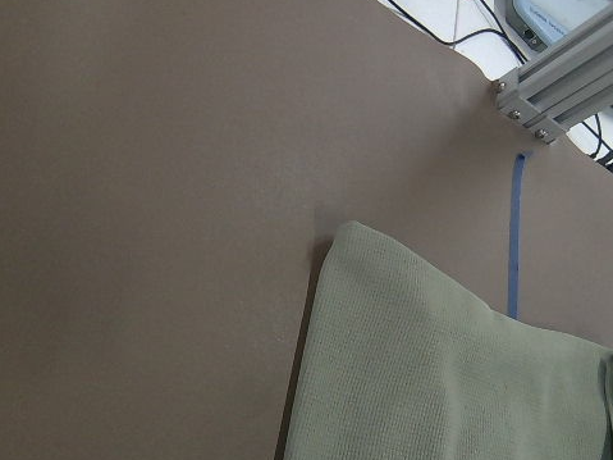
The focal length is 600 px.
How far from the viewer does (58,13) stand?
30.9 cm

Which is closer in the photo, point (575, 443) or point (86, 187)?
point (86, 187)

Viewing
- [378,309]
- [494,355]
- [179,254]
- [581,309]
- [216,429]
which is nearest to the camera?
[216,429]

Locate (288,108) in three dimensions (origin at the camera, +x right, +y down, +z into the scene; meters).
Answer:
(-0.011, -0.074, 0.367)

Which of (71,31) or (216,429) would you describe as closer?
(216,429)

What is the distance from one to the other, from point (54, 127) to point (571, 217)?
1.316 ft

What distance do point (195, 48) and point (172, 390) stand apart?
0.191 metres

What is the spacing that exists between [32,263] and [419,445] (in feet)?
0.714

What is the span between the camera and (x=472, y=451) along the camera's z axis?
344mm

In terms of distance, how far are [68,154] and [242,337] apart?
0.118 m

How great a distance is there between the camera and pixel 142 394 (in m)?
0.261

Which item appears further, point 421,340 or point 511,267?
point 511,267

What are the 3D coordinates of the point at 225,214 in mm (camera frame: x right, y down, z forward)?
(-42, -8, 317)

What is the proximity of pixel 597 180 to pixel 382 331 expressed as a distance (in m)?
0.318

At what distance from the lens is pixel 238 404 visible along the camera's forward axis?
282 millimetres

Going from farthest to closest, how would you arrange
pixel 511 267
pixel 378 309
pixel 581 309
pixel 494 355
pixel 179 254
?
pixel 581 309, pixel 511 267, pixel 494 355, pixel 378 309, pixel 179 254

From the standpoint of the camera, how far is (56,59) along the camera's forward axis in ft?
0.983

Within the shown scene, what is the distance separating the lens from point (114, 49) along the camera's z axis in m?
0.319

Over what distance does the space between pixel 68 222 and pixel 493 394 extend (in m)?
0.268

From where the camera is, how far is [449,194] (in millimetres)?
420

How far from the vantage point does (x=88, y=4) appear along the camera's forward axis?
1.051 feet

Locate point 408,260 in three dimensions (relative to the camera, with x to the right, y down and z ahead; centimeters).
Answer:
(6.1, 1.8, 35.0)

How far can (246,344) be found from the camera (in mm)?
296
